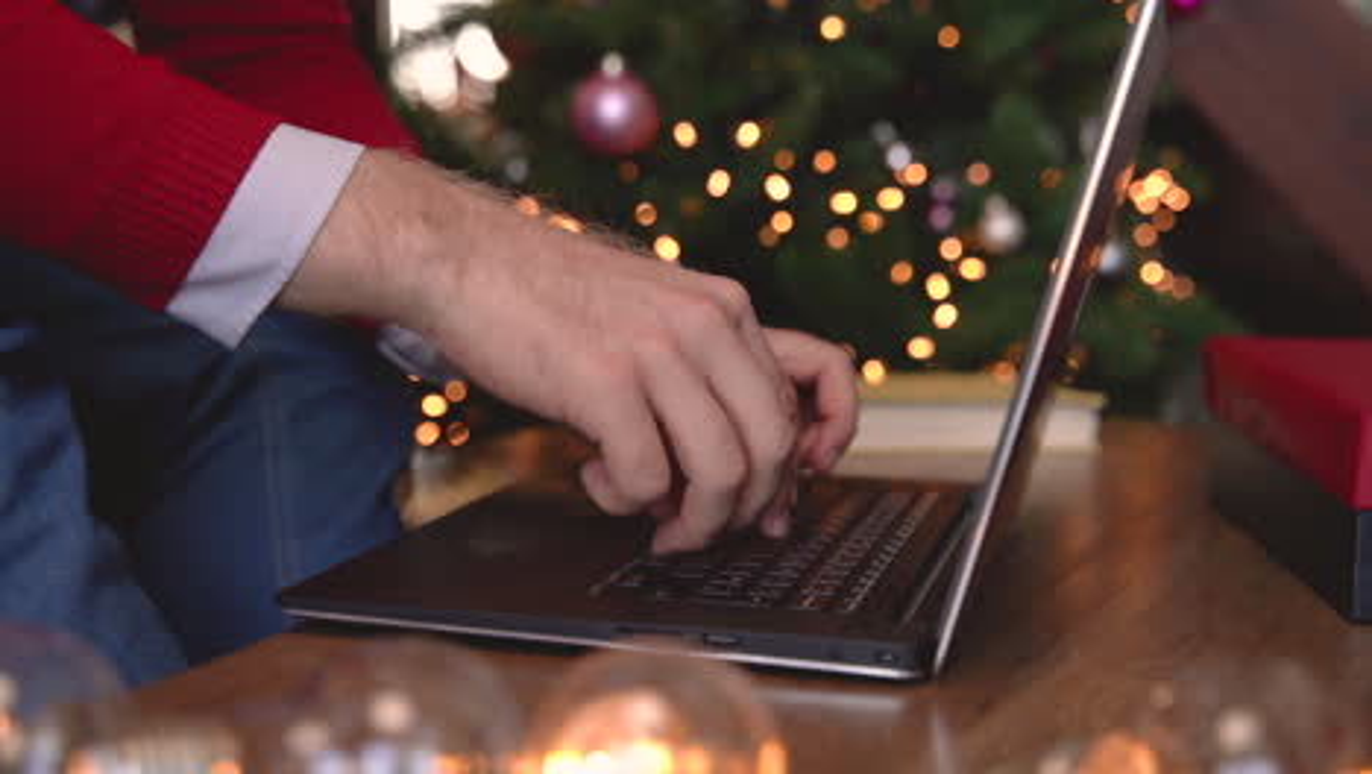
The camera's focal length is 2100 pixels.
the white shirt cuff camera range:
83.1 centimeters.
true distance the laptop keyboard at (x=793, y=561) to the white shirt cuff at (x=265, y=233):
26.2 centimeters.
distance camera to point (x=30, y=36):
83.1 centimeters.
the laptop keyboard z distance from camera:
90.2 centimeters.
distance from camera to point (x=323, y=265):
83.2 centimeters.
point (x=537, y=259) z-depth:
83.5 centimeters.
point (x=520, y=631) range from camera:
81.5 centimeters.
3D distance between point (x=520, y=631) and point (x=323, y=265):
16.5 centimeters.
